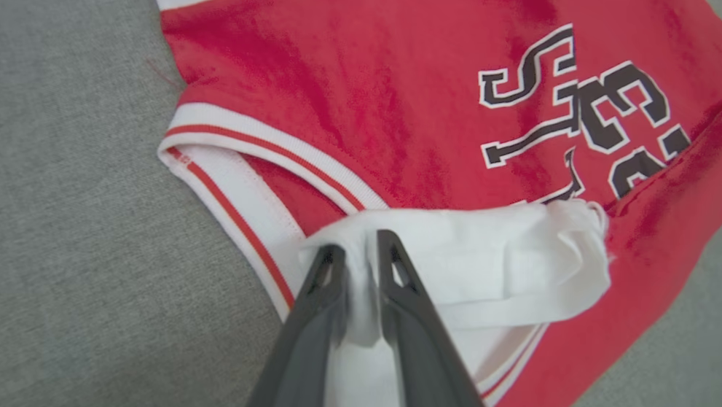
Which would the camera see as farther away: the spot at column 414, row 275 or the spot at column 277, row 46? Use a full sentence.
Depth comparison of the spot at column 414, row 275 and the spot at column 277, row 46: the farther is the spot at column 277, row 46.
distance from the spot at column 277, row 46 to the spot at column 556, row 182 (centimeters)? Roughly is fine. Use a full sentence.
Going straight from the spot at column 277, row 46 to the spot at column 556, row 182 covers 14 cm.
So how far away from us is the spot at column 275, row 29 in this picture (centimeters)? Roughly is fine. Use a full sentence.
From the look of it, the spot at column 275, row 29 is 15 cm from the camera.
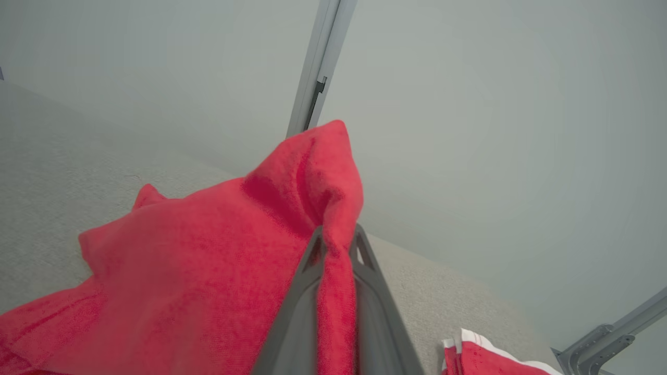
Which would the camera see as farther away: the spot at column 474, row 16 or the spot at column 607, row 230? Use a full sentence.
Depth comparison of the spot at column 474, row 16 and the spot at column 607, row 230: the farther is the spot at column 607, row 230.
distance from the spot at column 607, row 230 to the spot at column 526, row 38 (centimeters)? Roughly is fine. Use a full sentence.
Going straight from the spot at column 607, row 230 to the spot at column 526, row 38 covers 46 cm.
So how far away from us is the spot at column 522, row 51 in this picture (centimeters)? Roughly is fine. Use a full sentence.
From the look of it, the spot at column 522, row 51 is 46 cm from the camera.
